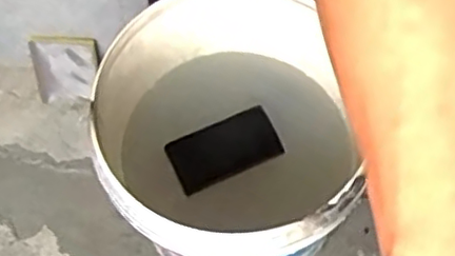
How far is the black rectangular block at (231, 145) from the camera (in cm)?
81.6
